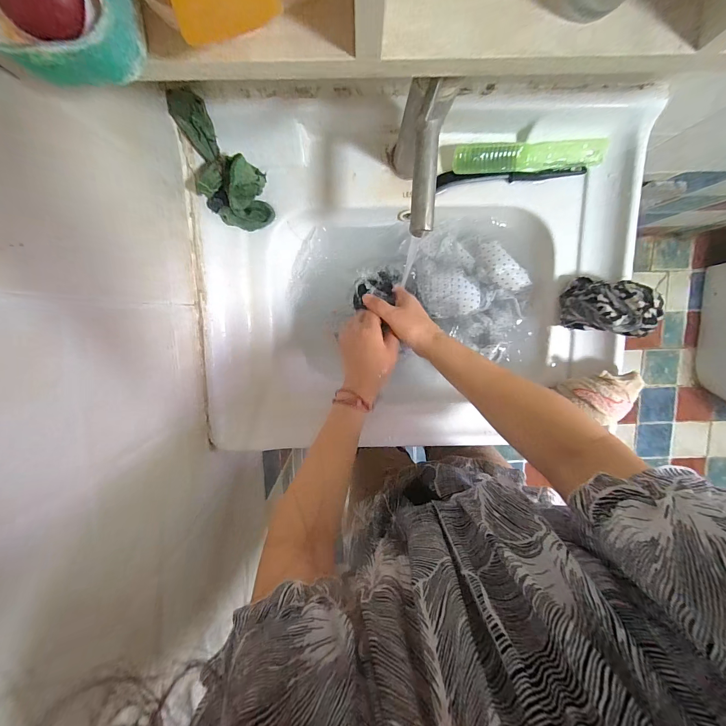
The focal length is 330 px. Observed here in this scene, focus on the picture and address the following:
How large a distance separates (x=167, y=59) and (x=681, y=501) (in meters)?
0.447

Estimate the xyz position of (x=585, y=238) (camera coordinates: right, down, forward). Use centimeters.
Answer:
(32.5, -18.2, 47.7)

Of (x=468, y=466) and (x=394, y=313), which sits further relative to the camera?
(x=468, y=466)

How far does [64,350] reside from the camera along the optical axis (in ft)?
0.839

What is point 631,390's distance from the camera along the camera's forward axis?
0.436 m

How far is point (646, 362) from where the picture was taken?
1273 millimetres

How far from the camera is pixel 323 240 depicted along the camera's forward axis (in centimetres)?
53.5

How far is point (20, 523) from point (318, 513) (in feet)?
0.804

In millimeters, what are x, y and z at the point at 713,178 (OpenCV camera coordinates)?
(723, -381, 674)

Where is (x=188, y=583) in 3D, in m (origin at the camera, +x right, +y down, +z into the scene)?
(-0.230, 0.289, 0.429)

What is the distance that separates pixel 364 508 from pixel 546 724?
0.379 m

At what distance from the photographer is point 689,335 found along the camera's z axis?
52.12 inches

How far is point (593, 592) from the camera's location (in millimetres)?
208

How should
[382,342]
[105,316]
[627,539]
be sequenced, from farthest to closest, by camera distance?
[382,342] → [105,316] → [627,539]

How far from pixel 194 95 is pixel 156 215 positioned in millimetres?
157

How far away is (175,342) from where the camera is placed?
1.349 feet

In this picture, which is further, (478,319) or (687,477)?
(478,319)

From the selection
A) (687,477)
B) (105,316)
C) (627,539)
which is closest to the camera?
(627,539)

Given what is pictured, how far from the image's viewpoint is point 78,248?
269 millimetres

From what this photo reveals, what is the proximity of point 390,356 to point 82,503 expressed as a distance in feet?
1.091

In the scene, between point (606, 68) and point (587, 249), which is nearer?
point (606, 68)

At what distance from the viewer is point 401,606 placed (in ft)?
0.862

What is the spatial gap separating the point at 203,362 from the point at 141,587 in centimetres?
26.9
